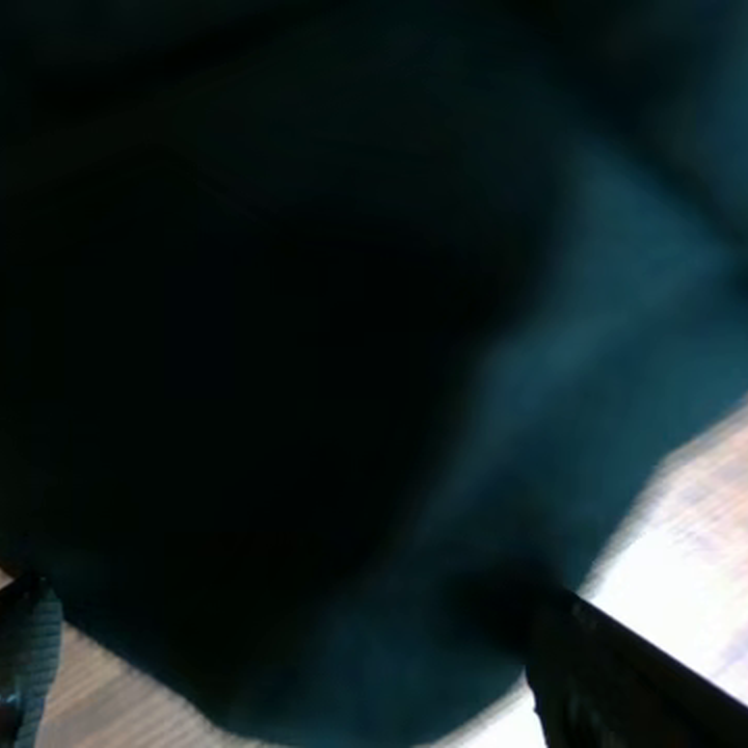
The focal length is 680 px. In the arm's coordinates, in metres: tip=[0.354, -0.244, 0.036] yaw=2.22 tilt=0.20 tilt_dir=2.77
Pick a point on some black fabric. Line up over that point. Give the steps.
Black fabric: pixel (277, 289)
Where the gripper would land: (257, 472)
Gap right in the image ≈ 0.005 m
Gap up in the image ≈ 0.035 m
Image right, in the arm's axes = (cos(yaw), sin(yaw)) = (cos(2.22), sin(2.22)) = (-0.605, 0.797)
Image up, in the arm's axes = (-sin(yaw), cos(yaw)) = (-0.797, -0.605)
Move = gap right × image right + gap up × image up = 0.005 × (-0.605, 0.797) + 0.035 × (-0.797, -0.605) = (-0.031, -0.017) m
Goal = tip + move = (0.354, -0.244) + (-0.031, -0.017) = (0.323, -0.261) m
Length of the move = √((-0.031)² + (-0.017)²) = 0.035 m
Lined up already (within 0.02 m)? 0.035 ≥ 0.02, so no
